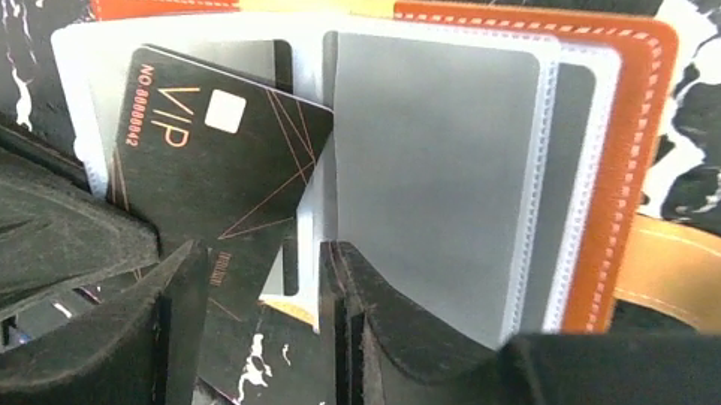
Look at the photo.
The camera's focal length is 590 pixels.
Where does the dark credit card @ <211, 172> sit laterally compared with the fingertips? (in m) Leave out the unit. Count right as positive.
-0.015

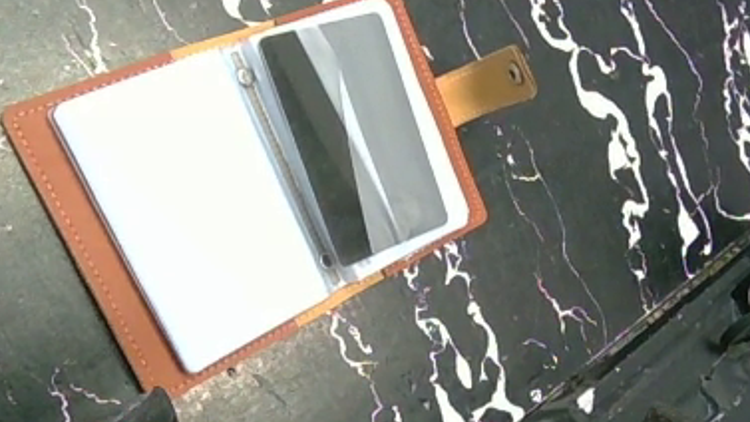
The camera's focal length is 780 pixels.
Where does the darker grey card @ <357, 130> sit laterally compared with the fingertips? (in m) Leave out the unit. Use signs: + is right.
-0.020

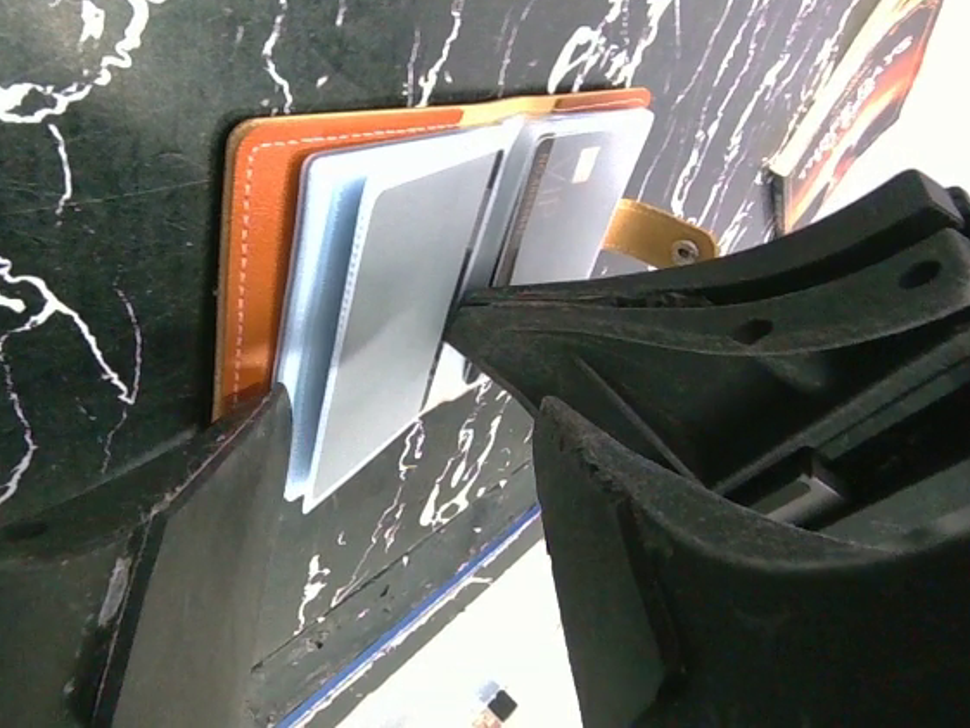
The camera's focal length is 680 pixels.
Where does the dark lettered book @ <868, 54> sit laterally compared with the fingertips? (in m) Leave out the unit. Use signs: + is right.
0.279

